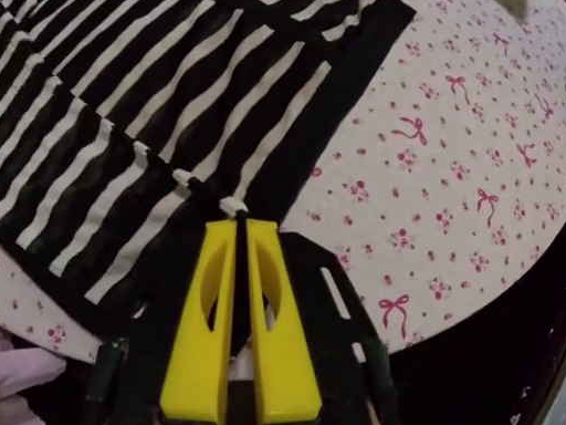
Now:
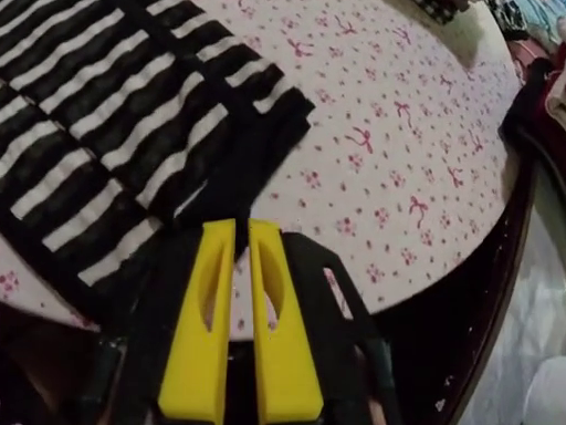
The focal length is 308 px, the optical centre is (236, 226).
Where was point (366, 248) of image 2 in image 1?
[428, 260]
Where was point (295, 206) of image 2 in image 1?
[341, 225]
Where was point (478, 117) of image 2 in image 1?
[542, 77]
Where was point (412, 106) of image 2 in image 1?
[468, 78]
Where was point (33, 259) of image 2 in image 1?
[76, 313]
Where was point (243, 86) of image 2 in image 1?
[266, 99]
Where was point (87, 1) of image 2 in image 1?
[90, 37]
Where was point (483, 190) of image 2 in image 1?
[559, 165]
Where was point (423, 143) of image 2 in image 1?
[486, 120]
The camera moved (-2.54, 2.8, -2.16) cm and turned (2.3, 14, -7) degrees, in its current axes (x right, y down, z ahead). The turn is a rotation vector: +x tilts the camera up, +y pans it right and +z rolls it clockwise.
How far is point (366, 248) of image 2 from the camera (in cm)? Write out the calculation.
In image 1: (428, 260)
Lens distortion: too large to triangulate
Depth ≈ 23.9 cm
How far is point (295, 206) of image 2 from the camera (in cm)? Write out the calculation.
In image 1: (341, 225)
Lens distortion: small
With the camera's turn undone = (341, 225) rotated by (-2.3, -14, 7) degrees = (261, 245)
Parallax in y = 245 - 206 = 39 px
Pixels from centre = 245 - 226 = 19 px
Depth = (focal length · move down - pixels from centre · move ahead) / parallax = (308 · 2.8 - 19 · (-2.16)) / 39 = (862.4 - (-41.04)) / 39 = 903.44 / 39 = 23.2 cm
